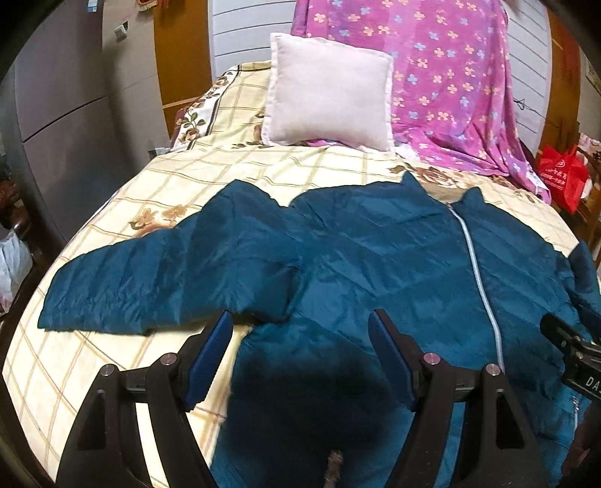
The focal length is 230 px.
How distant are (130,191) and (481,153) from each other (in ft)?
3.862

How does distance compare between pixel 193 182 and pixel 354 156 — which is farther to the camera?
pixel 354 156

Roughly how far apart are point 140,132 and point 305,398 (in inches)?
64.65

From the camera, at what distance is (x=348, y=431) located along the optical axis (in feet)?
0.439

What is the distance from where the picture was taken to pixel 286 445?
4.91 inches

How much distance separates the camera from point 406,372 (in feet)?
0.220

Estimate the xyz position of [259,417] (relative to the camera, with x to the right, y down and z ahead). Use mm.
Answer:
(-31, 125, 138)

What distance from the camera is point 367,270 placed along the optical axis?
239 mm

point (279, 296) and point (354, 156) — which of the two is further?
point (354, 156)

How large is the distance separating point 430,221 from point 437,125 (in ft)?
2.320

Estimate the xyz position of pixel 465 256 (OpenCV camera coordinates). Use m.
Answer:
(0.232, 0.007, 0.266)

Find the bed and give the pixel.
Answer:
(94, 360)

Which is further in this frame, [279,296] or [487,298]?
[487,298]

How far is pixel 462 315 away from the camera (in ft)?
0.657

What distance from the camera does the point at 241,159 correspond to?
53.0 centimetres

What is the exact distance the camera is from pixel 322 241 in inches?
10.03

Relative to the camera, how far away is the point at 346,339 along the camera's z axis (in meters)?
0.190

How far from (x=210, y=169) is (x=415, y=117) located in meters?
0.765
